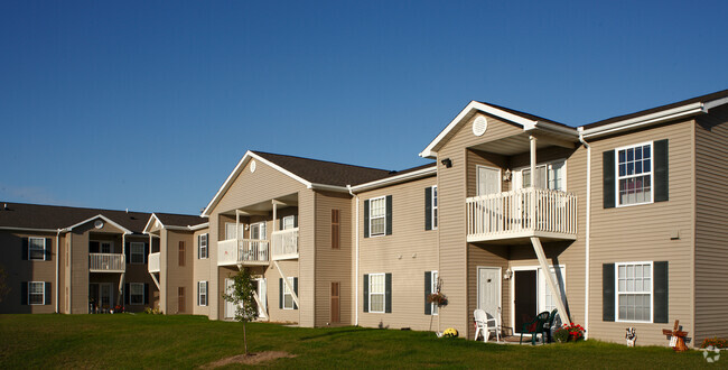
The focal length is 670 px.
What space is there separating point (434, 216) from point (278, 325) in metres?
8.17

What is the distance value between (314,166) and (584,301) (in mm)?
13841

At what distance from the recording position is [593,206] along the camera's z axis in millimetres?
16984

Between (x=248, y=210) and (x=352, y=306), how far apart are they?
7.96 meters

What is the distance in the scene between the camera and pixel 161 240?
37.9 m

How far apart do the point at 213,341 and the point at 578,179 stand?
40.2ft

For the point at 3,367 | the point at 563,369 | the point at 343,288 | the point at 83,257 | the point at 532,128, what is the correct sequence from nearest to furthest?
the point at 563,369, the point at 532,128, the point at 3,367, the point at 343,288, the point at 83,257

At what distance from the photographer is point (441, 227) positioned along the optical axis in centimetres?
1950

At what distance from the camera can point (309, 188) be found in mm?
24766

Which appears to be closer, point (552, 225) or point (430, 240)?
point (552, 225)

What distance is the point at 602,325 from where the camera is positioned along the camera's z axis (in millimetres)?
16328

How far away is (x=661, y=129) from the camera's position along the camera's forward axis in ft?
51.1

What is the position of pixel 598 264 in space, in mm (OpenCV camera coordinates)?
(5865, 1974, 16672)

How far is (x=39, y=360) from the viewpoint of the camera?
21.3 meters

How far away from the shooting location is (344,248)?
25.4 meters

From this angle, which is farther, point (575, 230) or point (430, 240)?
point (430, 240)

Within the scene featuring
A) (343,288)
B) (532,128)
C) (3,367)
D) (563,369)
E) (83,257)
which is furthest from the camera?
(83,257)

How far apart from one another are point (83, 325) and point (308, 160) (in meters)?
11.7

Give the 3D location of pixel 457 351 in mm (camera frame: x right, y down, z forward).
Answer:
(2227, 3961, 15883)

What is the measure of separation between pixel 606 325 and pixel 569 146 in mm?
4650

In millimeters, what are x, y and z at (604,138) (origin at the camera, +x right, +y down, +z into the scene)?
(6061, -1173, 16828)

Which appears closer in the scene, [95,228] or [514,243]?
[514,243]

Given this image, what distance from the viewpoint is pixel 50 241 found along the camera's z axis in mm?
39500
